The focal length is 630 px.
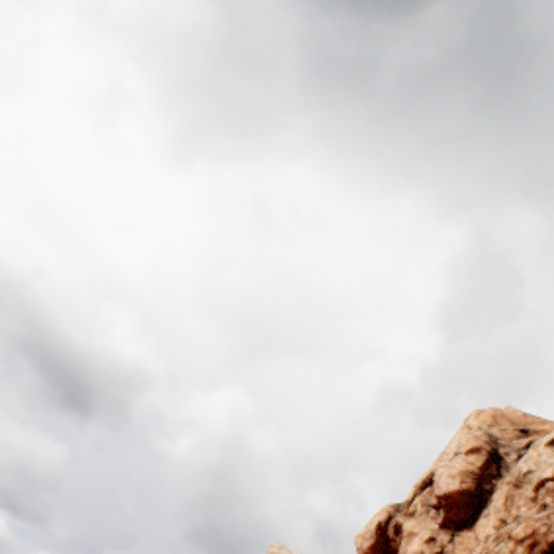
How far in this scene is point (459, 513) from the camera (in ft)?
71.8

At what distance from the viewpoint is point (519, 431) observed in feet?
87.8

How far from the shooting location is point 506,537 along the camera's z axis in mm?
20089

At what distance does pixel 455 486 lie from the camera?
22031mm

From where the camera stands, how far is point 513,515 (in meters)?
20.9

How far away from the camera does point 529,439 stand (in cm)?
2509

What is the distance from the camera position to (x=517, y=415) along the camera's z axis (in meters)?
28.9

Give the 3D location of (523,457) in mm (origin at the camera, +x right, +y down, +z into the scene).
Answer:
(9089, 6880, 22576)

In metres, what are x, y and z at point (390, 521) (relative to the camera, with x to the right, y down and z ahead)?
(5.57, 12.16, 28.91)

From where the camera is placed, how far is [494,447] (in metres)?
24.1

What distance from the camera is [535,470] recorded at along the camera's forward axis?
71.6 feet
